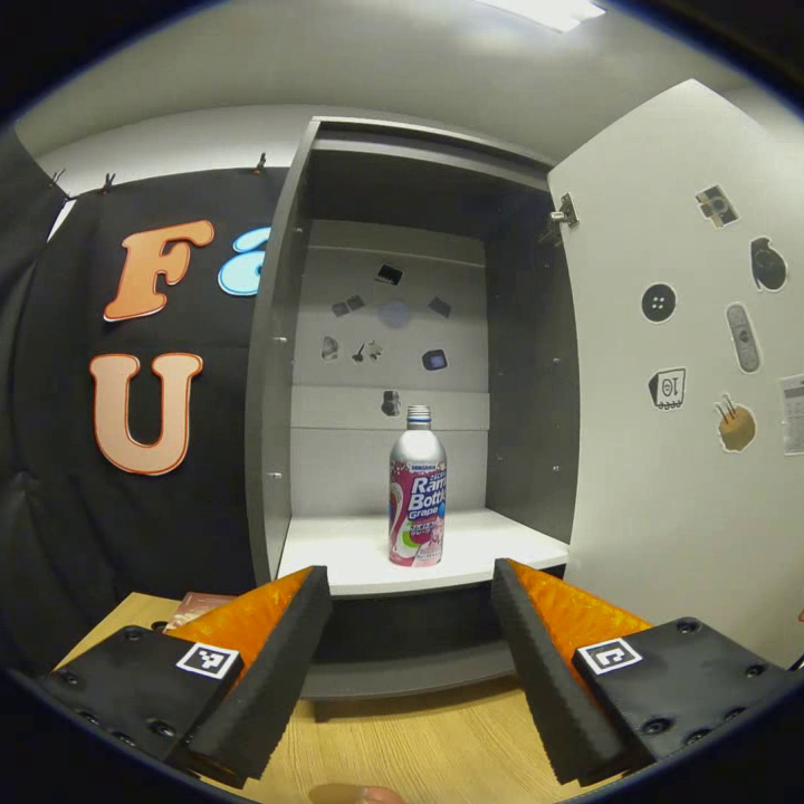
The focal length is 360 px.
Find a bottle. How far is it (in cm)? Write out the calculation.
Pixel: (415, 456)
Endpoints: (389, 484), (444, 485)
Size in pixels = √((444 − 389)² + (485 − 484)²) = 55 px
Actual size ≈ 5.8 cm
Depth = focal length × actual size / size in pixels = 360 × 5.8 / 55 = 38.0 cm
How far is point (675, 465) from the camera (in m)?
0.250
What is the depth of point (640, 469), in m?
0.291
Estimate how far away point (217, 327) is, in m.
0.698
